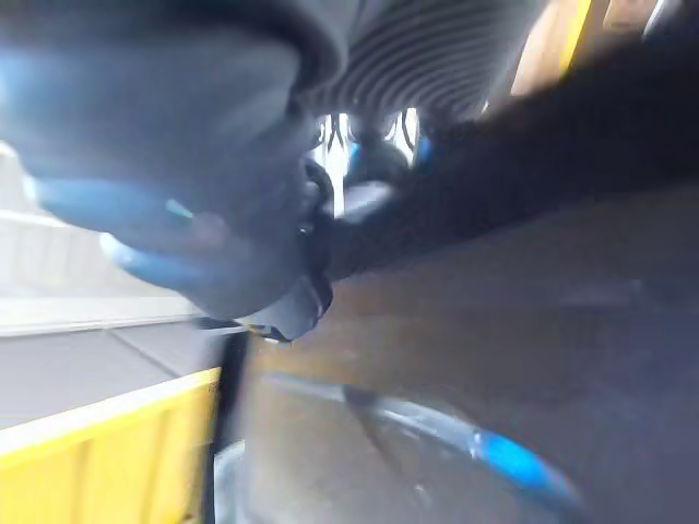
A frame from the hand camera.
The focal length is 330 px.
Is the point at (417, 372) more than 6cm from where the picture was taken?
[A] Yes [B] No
A

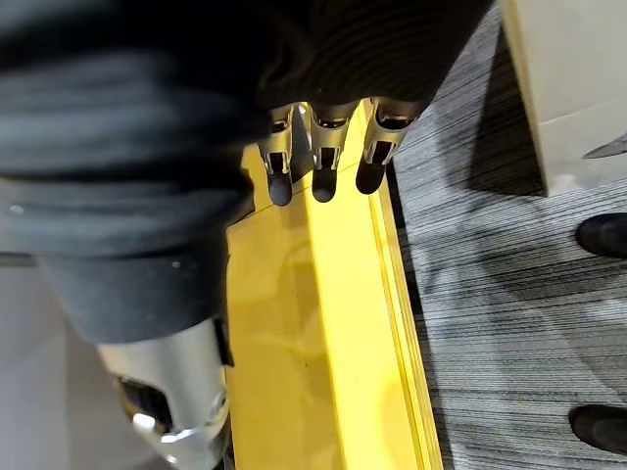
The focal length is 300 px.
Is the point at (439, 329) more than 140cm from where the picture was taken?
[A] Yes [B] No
B

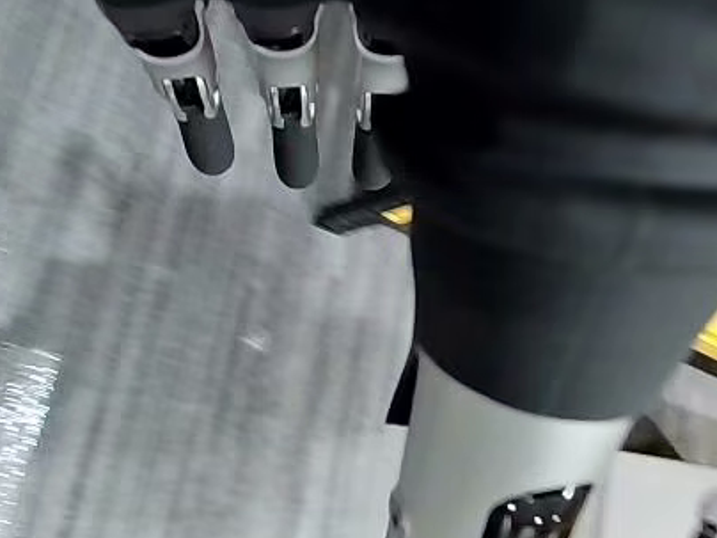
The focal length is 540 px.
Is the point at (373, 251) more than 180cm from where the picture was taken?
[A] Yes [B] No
B

